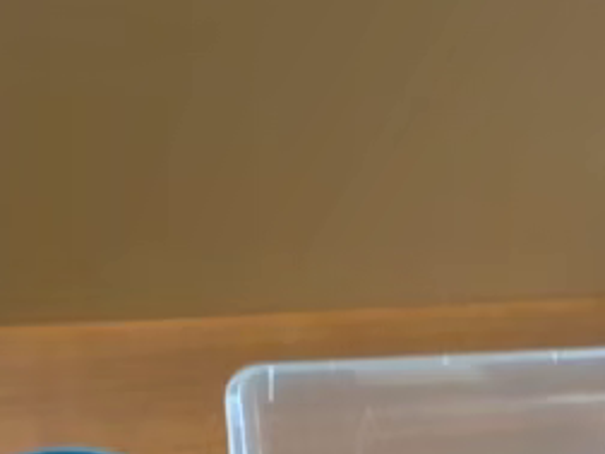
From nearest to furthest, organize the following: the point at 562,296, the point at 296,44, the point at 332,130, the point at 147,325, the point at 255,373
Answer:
the point at 255,373 → the point at 296,44 → the point at 332,130 → the point at 147,325 → the point at 562,296

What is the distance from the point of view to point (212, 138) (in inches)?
26.92

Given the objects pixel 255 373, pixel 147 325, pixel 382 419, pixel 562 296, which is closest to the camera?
pixel 255 373

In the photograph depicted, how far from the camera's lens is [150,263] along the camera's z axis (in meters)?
0.746

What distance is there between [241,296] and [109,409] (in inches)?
6.95

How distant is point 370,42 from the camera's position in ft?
2.153

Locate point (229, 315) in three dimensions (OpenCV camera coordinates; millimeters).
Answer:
(-75, 90, 787)

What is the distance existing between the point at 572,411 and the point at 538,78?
0.293 m

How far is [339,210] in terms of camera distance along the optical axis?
0.743m

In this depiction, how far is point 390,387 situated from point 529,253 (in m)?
0.321

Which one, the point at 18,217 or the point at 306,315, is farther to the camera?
the point at 306,315

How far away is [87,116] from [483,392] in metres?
0.389

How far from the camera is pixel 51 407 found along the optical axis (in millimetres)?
673

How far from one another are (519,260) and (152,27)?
1.427ft

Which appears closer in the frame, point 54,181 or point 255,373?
point 255,373

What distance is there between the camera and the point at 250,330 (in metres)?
0.770

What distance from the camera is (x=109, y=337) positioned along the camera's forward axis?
752mm

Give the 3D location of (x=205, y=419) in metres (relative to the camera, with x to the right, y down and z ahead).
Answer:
(-0.084, 0.165, 0.668)

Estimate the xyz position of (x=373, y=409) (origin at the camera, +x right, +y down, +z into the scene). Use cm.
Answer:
(4.9, 12.8, 55.1)

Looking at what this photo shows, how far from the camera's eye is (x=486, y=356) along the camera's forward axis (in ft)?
1.787

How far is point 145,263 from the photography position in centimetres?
74.6

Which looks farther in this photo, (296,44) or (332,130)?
(332,130)

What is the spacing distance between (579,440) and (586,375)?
0.066 m
